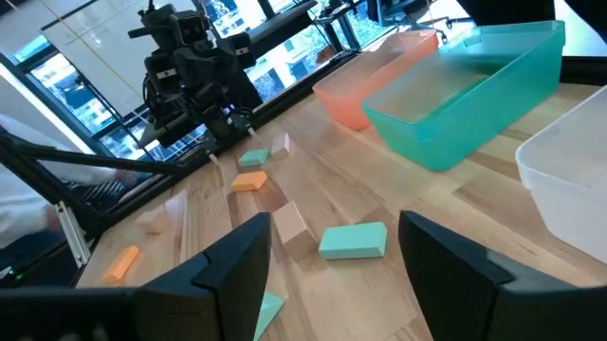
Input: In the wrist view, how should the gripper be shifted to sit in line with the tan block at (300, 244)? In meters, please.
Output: 0.021 metres left, 0.126 metres down
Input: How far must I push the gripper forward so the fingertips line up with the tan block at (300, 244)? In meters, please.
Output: About 0.173 metres
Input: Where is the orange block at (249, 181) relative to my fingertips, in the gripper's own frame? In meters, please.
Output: 0.109 metres left, 0.137 metres down, 0.369 metres forward
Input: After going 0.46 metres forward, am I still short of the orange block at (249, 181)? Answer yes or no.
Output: No
